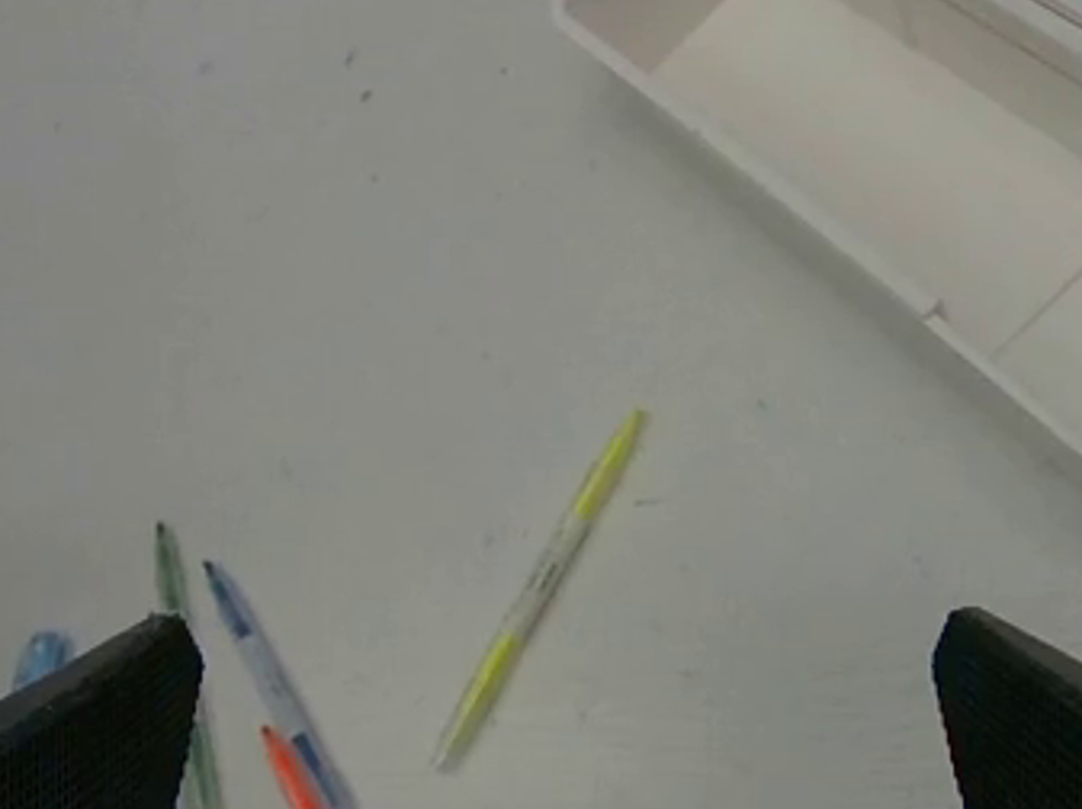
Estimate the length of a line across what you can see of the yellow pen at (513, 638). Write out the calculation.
Real size ~ 14.4 cm
Endpoints: (440, 768), (640, 413)
Apparent size = sqrt((640 - 440)**2 + (768 - 413)**2) = 407 px
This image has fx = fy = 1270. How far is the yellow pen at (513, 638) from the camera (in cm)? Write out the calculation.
Depth = focal length * real size / apparent size = 1270 * 14.4 / 407 = 44.9 cm
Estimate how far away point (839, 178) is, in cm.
45.6
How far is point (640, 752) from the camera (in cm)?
41.5
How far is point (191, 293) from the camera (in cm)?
57.8
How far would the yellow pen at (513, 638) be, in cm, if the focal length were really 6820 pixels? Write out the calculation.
Depth = focal length * real size / apparent size = 6820 * 14.4 / 407 = 241.3 cm
